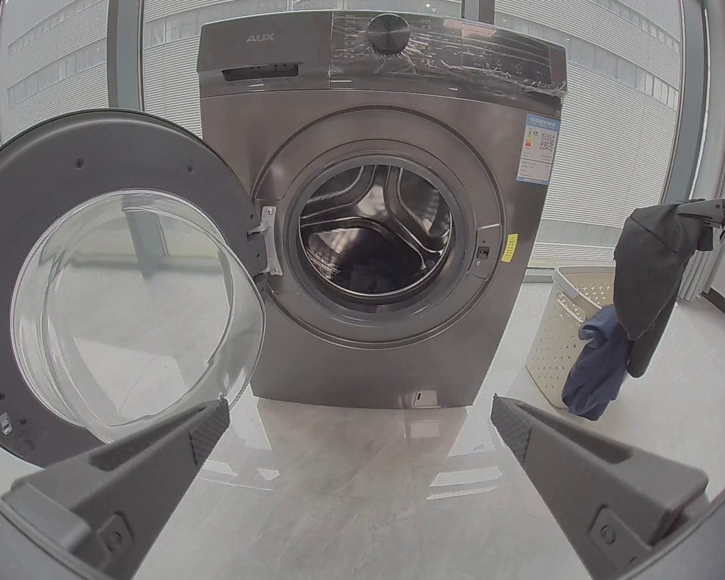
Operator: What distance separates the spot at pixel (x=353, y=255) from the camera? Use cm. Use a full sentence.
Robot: The camera sees the spot at pixel (x=353, y=255) at a depth of 78.8 cm.
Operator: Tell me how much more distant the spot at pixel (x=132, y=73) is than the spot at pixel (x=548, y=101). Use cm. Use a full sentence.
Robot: Behind the spot at pixel (x=548, y=101), at a greater camera distance, sits the spot at pixel (x=132, y=73), by 43.9 cm.
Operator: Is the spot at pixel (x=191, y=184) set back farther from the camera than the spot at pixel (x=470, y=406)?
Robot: No.
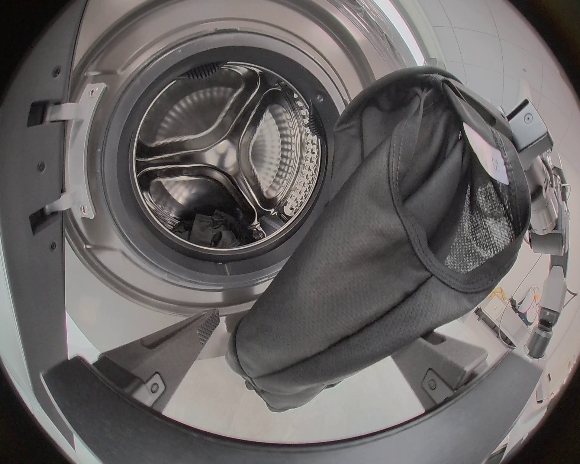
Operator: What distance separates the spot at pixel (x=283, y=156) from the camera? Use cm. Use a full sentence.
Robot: The camera sees the spot at pixel (x=283, y=156) at a depth of 47.4 cm.
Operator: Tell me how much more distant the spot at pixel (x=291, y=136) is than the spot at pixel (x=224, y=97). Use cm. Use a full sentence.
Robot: Behind the spot at pixel (x=224, y=97), at a greater camera distance, sits the spot at pixel (x=291, y=136), by 12.8 cm.
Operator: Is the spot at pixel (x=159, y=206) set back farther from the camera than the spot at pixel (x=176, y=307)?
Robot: Yes.
